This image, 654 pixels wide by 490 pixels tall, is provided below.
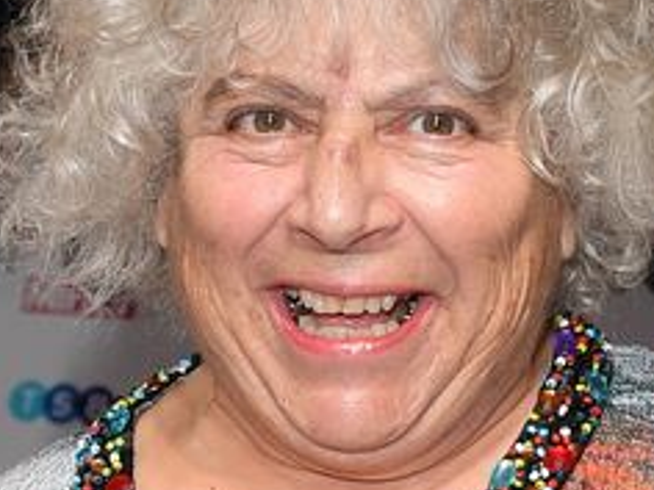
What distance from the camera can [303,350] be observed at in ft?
7.61

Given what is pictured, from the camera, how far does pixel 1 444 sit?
4.83 meters

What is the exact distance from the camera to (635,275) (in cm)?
251

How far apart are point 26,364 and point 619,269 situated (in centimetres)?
245

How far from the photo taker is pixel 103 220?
2.53 meters

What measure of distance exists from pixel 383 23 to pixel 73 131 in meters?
0.34

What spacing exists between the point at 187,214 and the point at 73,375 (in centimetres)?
243

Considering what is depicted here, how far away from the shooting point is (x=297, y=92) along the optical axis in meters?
2.27

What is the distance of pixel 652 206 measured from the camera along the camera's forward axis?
243 centimetres

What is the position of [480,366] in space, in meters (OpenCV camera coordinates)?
(0.13, 0.10, 2.36)

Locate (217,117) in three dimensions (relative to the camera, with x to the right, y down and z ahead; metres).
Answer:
(-0.09, -0.11, 2.34)

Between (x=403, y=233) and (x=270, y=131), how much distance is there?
0.47 ft

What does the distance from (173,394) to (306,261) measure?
381 millimetres

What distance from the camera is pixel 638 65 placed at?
2.38 m

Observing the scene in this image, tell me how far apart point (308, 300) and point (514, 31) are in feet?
0.91

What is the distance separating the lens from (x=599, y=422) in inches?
96.4

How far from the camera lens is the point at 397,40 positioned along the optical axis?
2257 millimetres

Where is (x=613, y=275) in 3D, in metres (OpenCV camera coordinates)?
(0.26, 0.03, 2.53)
